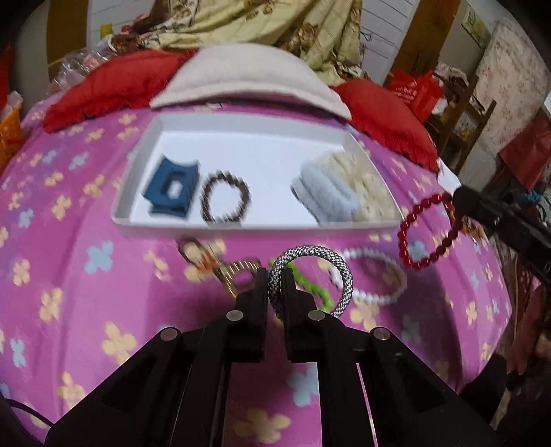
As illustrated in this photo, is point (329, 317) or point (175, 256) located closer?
point (329, 317)

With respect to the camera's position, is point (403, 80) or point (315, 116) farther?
point (403, 80)

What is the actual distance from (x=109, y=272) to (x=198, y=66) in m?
0.400

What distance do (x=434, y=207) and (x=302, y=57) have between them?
2.838ft

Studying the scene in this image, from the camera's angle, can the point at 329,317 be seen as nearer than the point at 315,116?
Yes

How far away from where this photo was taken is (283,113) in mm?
398

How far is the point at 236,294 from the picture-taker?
174 mm

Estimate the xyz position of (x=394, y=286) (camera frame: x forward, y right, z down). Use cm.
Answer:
(21.8, 14.6, 7.4)

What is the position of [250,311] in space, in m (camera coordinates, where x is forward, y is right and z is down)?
(0.082, -0.009, 0.036)

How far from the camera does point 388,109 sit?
435mm

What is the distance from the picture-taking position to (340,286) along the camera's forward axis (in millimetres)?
199

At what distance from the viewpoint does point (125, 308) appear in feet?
0.469

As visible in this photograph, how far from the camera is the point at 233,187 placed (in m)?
0.243

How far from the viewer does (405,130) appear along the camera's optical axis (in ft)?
1.390

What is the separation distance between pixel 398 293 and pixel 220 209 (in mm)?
225

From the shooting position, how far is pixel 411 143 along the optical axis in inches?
17.03

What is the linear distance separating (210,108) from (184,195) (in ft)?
0.853

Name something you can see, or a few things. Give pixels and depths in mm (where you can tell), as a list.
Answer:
- brown bracelet (226, 201)
- gold coil (236, 268): 186 mm
- grey scrunchie (325, 196): 216 mm
- small brown tie (196, 251)
- bed (69, 292)
- blue clip (172, 189): 226 mm
